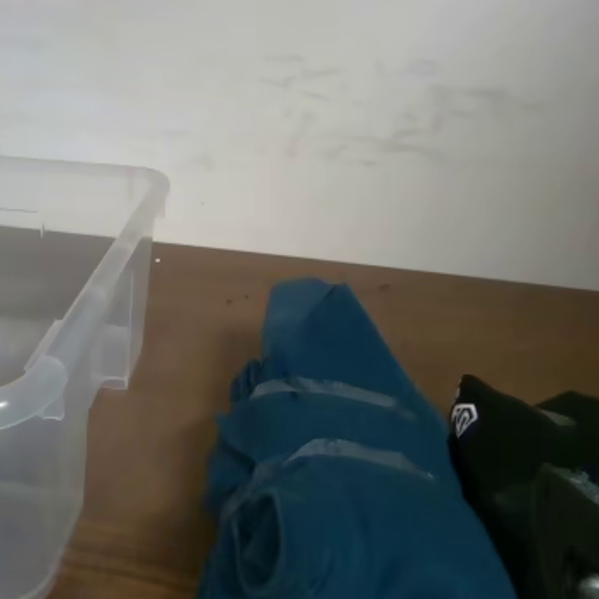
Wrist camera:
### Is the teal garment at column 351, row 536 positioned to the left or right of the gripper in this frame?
right

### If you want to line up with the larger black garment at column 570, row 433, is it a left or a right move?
right

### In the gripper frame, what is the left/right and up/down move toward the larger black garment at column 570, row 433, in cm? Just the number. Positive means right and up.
19.2, -12.1

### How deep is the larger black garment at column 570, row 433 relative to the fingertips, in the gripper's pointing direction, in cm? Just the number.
17.7

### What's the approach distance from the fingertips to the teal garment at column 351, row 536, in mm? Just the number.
74

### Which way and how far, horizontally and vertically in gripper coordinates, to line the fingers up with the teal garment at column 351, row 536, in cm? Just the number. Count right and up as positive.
4.6, -8.8

